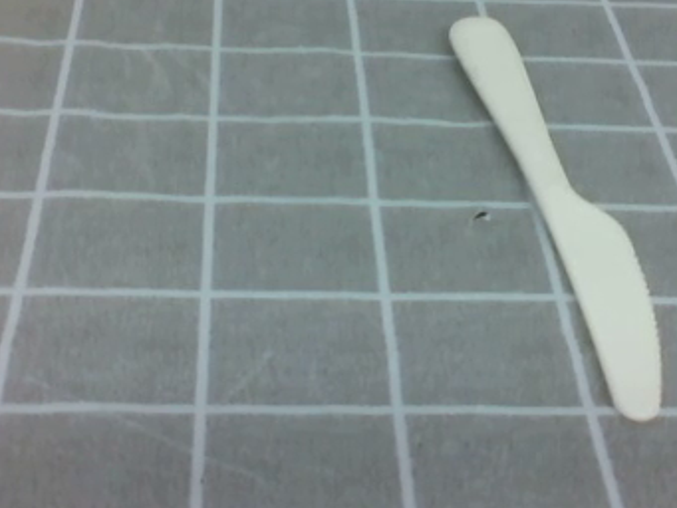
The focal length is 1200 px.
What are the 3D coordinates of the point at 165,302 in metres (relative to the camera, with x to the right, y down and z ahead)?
(-0.047, 0.013, 0.326)

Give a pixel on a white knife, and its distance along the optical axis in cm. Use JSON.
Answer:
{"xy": [556, 215], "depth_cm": 36.1}

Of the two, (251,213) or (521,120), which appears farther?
(521,120)

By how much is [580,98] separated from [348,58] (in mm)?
81

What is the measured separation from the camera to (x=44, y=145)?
36.7 cm

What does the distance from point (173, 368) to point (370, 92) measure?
0.134 m

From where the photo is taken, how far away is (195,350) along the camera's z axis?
31.5 cm

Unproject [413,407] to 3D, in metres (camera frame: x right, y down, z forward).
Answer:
(0.019, 0.039, 0.308)

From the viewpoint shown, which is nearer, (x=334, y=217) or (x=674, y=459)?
(x=674, y=459)

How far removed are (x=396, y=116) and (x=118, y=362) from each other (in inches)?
5.25

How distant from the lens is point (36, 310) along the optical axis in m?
0.320

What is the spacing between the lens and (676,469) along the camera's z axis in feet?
0.990

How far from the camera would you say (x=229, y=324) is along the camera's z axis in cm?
32.2

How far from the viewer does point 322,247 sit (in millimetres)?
347

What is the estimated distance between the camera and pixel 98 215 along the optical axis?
0.348m

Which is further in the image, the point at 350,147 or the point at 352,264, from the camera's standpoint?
the point at 350,147

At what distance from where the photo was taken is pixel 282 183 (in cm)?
36.4

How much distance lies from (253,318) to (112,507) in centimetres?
6.7
